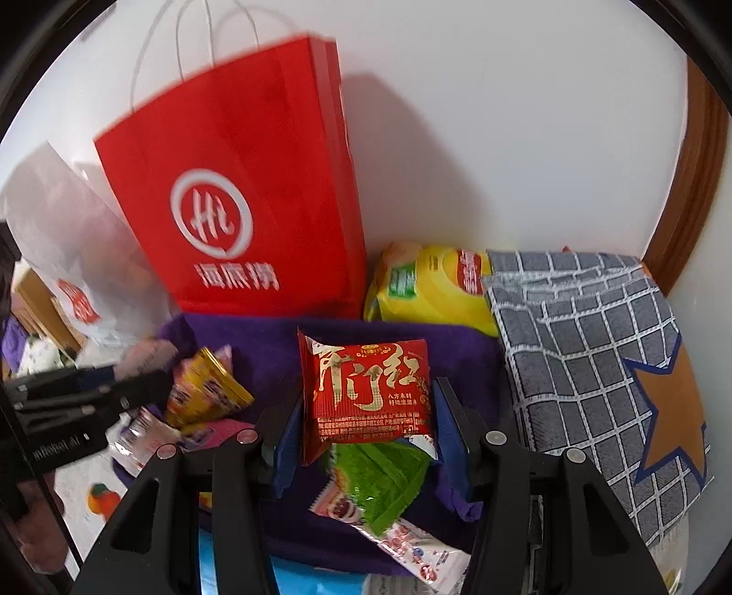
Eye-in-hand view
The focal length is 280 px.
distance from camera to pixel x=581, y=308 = 23.8 cm
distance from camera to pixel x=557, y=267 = 25.8 cm
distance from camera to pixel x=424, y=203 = 29.4 cm
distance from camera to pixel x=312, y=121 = 13.4 cm
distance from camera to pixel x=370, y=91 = 20.7 cm
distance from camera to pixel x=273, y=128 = 13.9 cm
